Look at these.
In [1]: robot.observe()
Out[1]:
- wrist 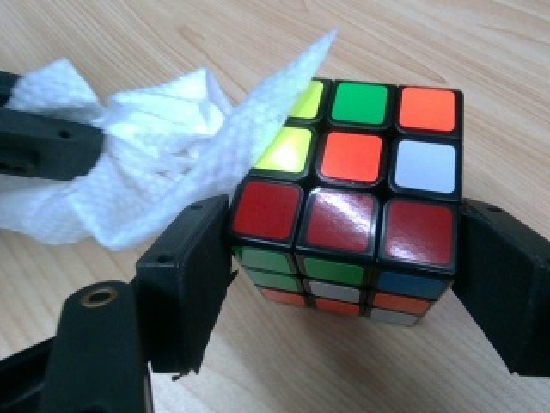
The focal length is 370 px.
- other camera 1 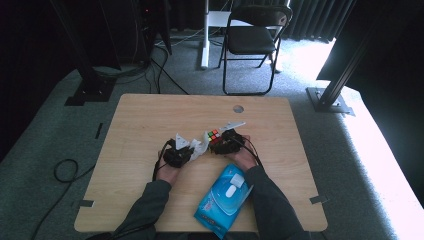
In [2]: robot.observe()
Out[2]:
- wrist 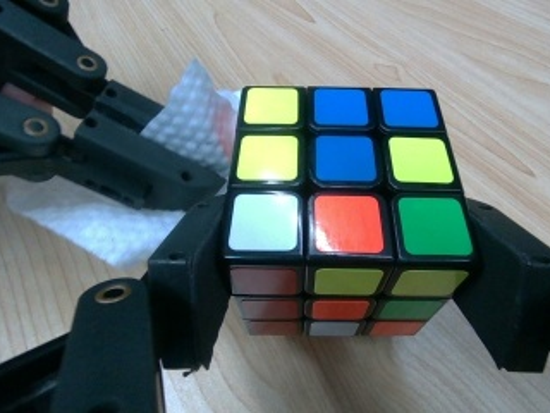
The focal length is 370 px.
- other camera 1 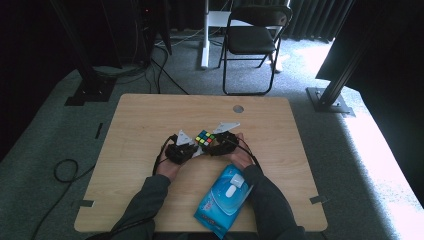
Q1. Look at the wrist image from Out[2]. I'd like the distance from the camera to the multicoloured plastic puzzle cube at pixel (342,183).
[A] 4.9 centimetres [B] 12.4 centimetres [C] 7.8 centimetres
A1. [C] 7.8 centimetres

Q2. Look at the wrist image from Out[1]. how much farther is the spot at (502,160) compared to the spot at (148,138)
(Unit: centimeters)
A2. 2.4 centimetres

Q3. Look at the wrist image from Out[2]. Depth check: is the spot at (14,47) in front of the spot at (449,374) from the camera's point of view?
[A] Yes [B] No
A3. [A] Yes

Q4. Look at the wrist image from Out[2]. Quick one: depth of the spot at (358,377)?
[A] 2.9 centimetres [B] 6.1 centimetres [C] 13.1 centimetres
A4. [C] 13.1 centimetres

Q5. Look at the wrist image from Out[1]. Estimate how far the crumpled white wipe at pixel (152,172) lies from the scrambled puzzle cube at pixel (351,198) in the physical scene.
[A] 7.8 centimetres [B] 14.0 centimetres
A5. [A] 7.8 centimetres

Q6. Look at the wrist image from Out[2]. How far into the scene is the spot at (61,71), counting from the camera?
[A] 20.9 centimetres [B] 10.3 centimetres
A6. [B] 10.3 centimetres

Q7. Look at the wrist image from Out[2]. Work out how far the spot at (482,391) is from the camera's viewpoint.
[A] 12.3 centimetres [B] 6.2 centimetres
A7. [A] 12.3 centimetres

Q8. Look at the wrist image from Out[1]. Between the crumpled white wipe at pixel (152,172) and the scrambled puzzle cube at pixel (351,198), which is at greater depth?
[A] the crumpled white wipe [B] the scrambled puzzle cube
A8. [A] the crumpled white wipe

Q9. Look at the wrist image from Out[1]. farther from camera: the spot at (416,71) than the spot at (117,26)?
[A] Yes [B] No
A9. [B] No

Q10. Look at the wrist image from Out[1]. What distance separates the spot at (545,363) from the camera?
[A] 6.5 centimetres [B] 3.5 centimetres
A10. [A] 6.5 centimetres

